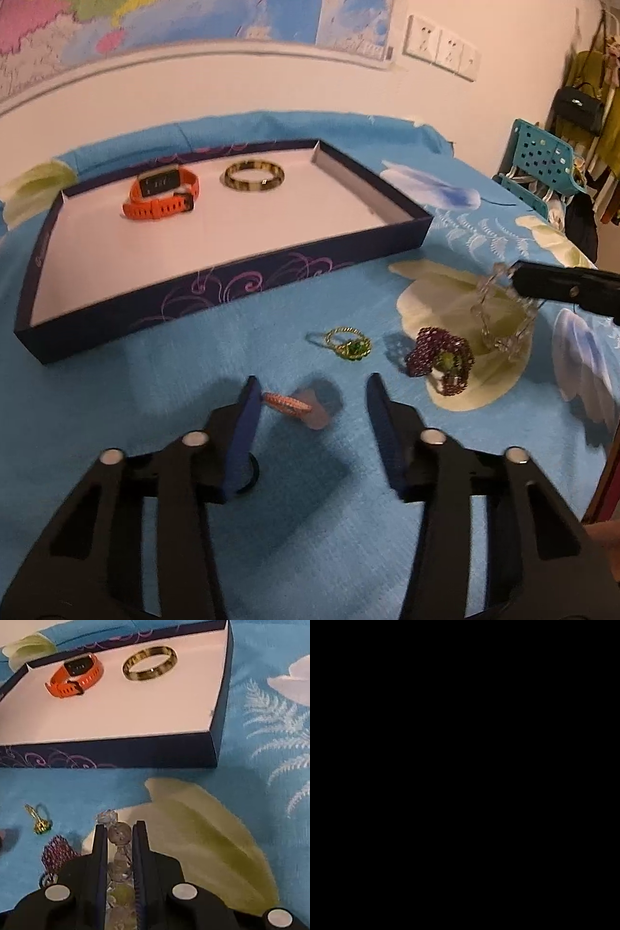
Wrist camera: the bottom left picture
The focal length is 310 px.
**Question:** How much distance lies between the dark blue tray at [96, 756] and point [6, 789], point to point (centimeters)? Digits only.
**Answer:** 10

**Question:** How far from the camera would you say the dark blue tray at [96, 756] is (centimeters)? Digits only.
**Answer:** 23

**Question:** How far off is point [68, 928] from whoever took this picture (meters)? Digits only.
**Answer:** 0.07

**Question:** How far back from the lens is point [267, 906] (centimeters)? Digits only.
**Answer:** 13

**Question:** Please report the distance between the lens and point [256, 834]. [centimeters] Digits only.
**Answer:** 16

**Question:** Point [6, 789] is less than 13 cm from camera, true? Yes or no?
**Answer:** No

